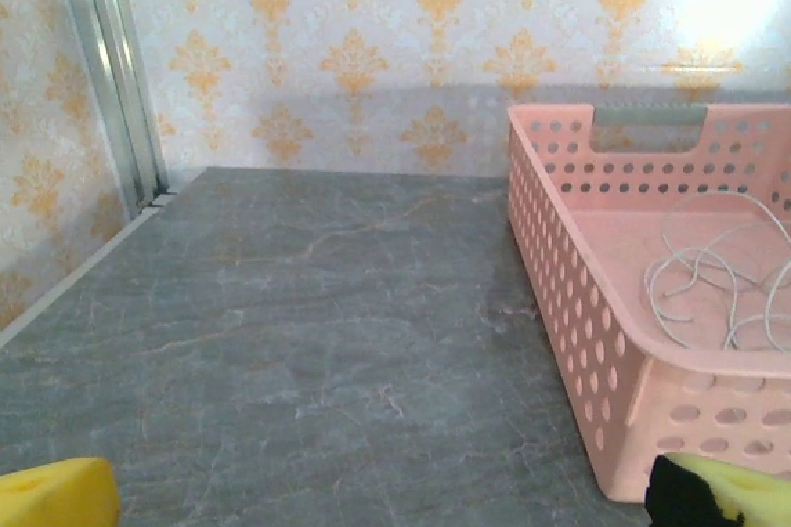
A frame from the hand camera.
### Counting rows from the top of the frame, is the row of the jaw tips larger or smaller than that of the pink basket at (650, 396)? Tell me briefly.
The row number is larger for the jaw tips.

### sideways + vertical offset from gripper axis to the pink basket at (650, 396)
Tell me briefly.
Move 8.8cm to the right and 3.6cm down.

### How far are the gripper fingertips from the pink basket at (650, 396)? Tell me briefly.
That's about 12.0cm.

